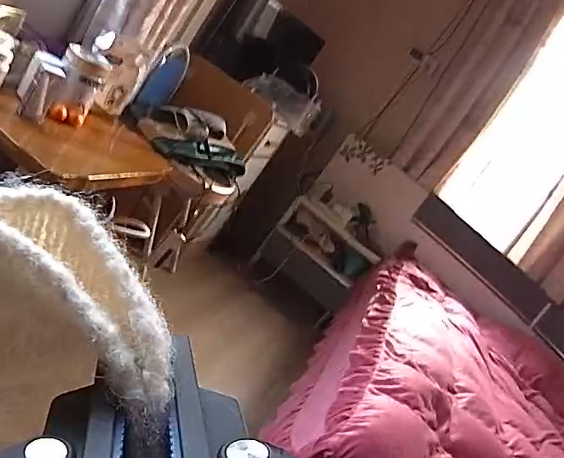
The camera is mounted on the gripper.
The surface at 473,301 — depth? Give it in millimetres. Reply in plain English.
From where the picture was taken, the surface at 473,301 is about 2765 millimetres away.
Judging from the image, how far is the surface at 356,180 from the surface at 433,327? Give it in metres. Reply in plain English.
A straight line from the surface at 356,180 to the surface at 433,327 would be 1.188 metres long.
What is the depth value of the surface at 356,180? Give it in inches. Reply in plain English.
The surface at 356,180 has a depth from the camera of 111.7 inches.
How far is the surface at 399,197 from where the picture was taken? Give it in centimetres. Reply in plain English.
The distance between the lens and the surface at 399,197 is 280.9 centimetres.
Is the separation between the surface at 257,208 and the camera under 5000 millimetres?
yes
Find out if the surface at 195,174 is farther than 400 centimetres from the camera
no
